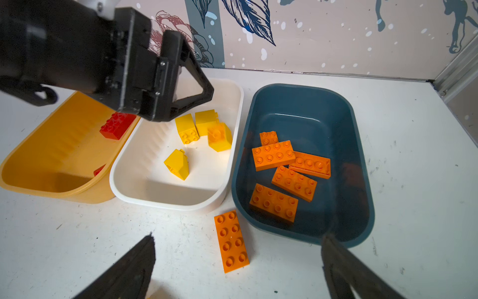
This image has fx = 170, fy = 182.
<question>Suppose the picture is reflected across a vertical line. Would the lone orange lego at pixel (231, 241) then sit to the left or right of the red lego at pixel (118, 125)?
(A) right
(B) left</question>
<answer>B</answer>
<question>Measuring sideways from the yellow-orange tray at pixel (51, 155), which edge of the frame, right or left, could a ruler reach in the shortest distance?
(A) right
(B) left</question>
<answer>B</answer>
<question>From the viewpoint of someone standing in front of the camera but facing toward the lens, on which side, left or right, does the red lego at pixel (118, 125) sit relative to the lone orange lego at pixel (231, 241)?
(A) left
(B) right</question>
<answer>B</answer>
<question>If the yellow-orange tray at pixel (51, 155) were slid sideways to the farther side edge of the photo, which edge would it reach, left or right?
(A) right
(B) left</question>
<answer>A</answer>
